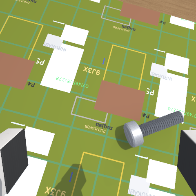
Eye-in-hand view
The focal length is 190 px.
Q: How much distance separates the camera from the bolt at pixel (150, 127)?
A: 22.4 centimeters.
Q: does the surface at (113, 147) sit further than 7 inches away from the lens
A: yep
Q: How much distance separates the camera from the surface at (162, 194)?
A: About 22.3 centimeters.
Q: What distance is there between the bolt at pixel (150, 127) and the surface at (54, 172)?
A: About 12.4 centimeters apart.
